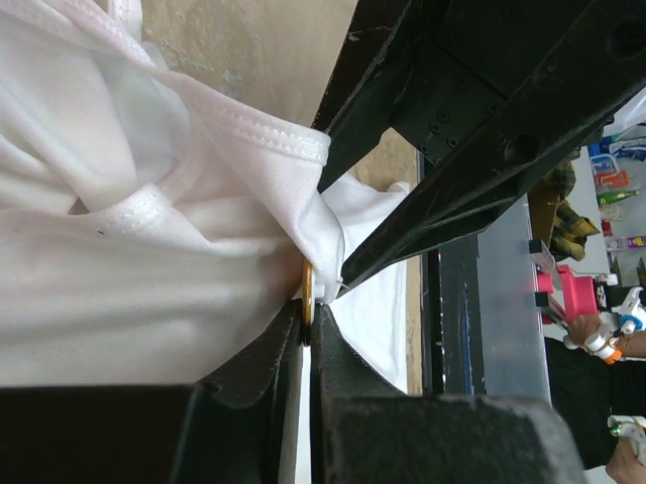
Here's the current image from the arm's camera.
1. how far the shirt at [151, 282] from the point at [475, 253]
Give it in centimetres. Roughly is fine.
around 43 cm
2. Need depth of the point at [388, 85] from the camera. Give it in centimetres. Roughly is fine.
around 14 cm
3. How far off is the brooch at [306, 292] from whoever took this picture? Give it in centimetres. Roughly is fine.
around 12 cm
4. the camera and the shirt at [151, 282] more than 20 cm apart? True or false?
false
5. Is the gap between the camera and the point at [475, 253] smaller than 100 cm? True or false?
true
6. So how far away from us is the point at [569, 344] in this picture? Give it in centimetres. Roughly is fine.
around 104 cm
